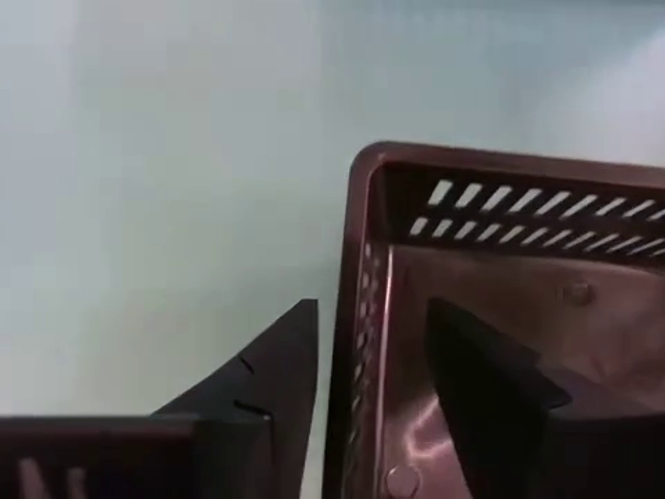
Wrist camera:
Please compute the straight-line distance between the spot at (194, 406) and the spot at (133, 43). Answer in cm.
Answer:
It's about 14.2 cm.
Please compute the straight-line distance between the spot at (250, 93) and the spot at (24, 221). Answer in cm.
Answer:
It's about 8.4 cm.
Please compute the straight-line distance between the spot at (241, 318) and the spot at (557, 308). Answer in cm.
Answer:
It's about 10.0 cm.
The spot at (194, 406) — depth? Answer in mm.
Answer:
The depth is 60 mm.
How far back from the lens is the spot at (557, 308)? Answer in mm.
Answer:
It's about 140 mm away.
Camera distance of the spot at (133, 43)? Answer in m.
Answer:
Somewhere near 0.156 m.
